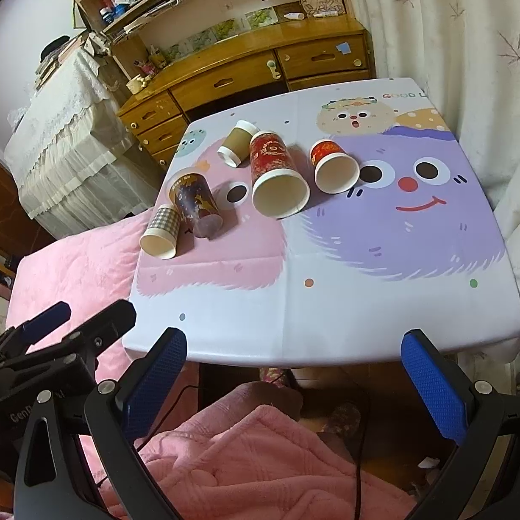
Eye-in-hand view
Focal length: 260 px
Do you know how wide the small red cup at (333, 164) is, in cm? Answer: Roughly 9.0 centimetres.
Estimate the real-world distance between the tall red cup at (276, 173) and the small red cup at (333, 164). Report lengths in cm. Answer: Roughly 8.9 centimetres.
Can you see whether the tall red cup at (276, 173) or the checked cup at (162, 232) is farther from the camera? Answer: The checked cup.
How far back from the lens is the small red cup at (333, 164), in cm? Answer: Roughly 37.6 centimetres.
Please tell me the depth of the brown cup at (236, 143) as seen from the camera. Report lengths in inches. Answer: Roughly 18.9 inches.
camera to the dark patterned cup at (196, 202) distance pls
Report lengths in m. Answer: Roughly 0.412 metres.
